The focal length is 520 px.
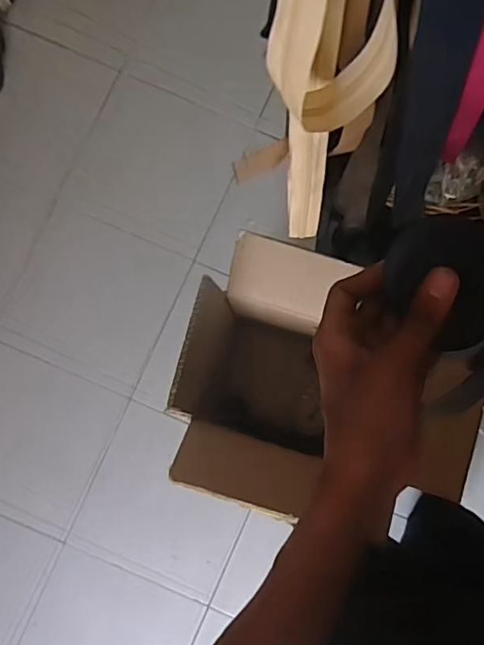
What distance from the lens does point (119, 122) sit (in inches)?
59.84

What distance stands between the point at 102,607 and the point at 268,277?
1.049m

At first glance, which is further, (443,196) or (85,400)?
(85,400)

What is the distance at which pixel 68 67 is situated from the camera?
1.556 meters

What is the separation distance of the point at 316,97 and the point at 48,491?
127.6cm

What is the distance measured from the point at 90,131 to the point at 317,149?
3.909 ft

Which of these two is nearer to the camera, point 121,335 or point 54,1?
point 121,335

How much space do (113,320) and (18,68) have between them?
0.725 meters

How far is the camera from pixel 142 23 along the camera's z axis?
155.7cm

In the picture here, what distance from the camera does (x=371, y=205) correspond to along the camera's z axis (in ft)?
1.758

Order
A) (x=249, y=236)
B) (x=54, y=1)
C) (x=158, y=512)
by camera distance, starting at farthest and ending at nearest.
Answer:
(x=54, y=1), (x=158, y=512), (x=249, y=236)

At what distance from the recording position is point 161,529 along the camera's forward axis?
1334 millimetres

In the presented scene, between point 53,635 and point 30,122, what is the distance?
51.92 inches

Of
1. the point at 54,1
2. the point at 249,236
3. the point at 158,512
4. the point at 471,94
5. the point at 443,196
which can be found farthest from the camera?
the point at 54,1

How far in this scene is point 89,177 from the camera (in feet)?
4.839

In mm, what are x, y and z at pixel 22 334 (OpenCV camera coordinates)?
(-566, 43, 1472)

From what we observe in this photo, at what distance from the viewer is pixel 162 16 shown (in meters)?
1.544

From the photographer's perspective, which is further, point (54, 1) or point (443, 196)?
point (54, 1)

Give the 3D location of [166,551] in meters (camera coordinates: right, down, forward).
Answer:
(-0.196, 0.595, 1.324)

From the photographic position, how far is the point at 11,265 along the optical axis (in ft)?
4.770

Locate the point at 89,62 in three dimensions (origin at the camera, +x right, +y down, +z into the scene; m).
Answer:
(-0.386, -0.665, 1.553)

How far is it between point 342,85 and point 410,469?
0.274 m

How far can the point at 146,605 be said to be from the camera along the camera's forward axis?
1.290m
